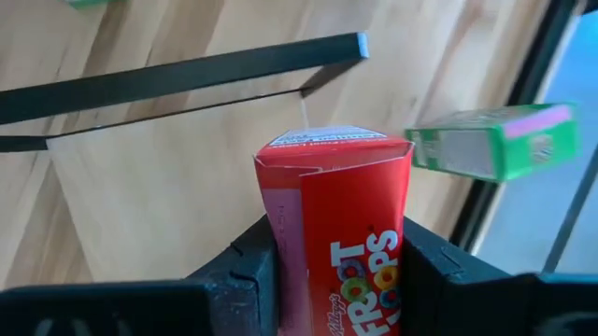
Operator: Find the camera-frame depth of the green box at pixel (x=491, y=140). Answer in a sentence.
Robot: The camera is separated from the green box at pixel (x=491, y=140) by 21.3 cm.
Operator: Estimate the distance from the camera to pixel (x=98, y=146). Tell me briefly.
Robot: The distance from the camera to pixel (x=98, y=146) is 23.2 cm.
